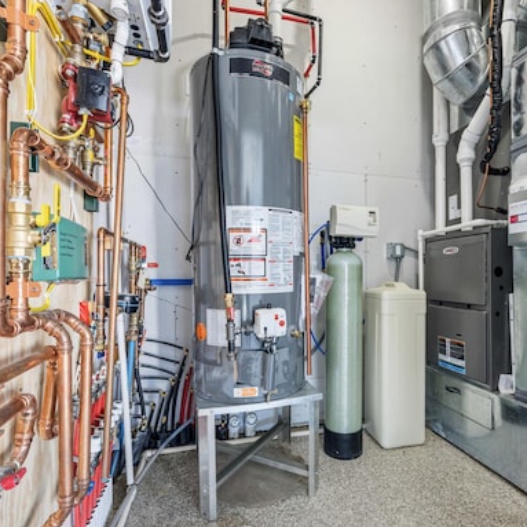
Q1. I wonder if point (x=385, y=434) is further away from the camera than point (x=238, y=249).
A1. Yes

Q2. Tell me how far into the scene the white pipe at (x=124, y=396) sits, measured from the camera. Answer in feet. Number only.
A2. 5.0

Q3. Let me know the depth of point (x=483, y=264). Answer in feet. Number only.
A3. 6.1

Q4. Compute the depth of point (x=180, y=304) in camera coordinates. Answer in feet. Number only.
A4. 6.8

Q5. what's the real distance point (x=180, y=304) to the white pipe at (x=124, y=396)
Answer in feet. Number only.
A5. 2.1

Q6. How far is point (x=385, y=434) located from point (x=238, y=249)? Answer in feet. Number only.
A6. 3.7

